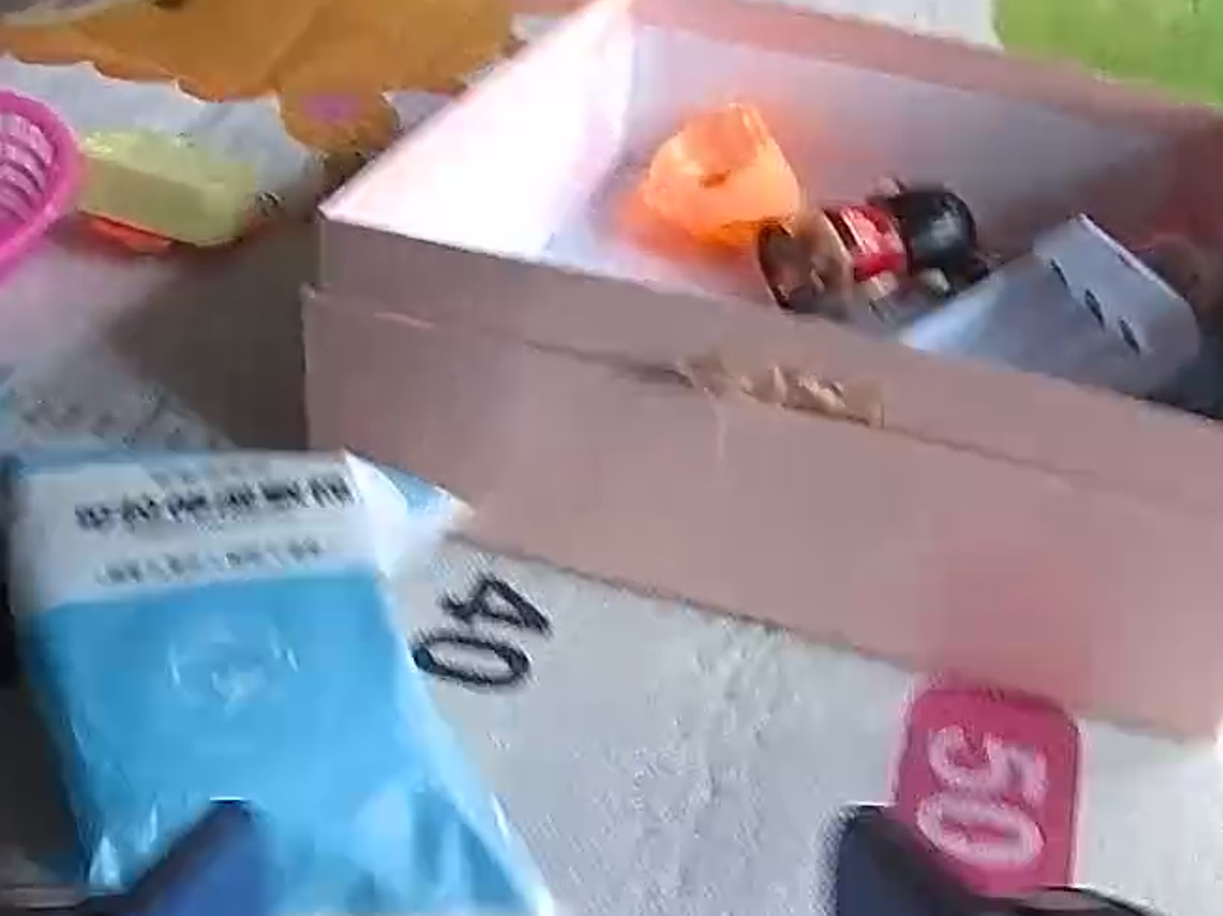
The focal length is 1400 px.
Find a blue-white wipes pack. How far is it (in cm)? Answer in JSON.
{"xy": [246, 679], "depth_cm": 20.7}
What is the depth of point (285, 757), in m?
0.20
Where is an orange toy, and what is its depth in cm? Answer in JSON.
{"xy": [720, 177], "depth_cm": 40.2}
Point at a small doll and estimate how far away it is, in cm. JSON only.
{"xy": [871, 244], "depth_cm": 37.3}
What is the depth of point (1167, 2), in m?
0.52
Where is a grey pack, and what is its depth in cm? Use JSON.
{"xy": [1057, 313], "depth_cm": 32.2}
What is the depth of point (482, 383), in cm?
27.4
